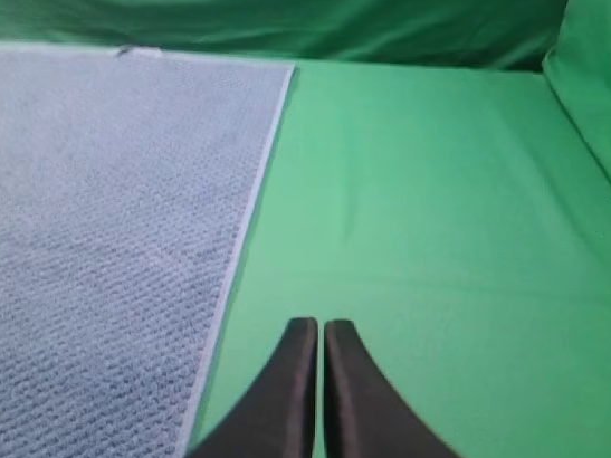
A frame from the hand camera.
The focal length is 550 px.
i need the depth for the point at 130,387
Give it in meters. ~0.376 m
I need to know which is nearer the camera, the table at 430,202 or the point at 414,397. the point at 414,397
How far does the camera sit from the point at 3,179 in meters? ~0.525 m
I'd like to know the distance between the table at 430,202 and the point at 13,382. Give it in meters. ~0.352 m
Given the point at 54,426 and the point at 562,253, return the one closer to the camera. the point at 54,426
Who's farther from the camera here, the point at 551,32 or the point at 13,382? the point at 551,32
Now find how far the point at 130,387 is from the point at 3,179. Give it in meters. ~0.270 m
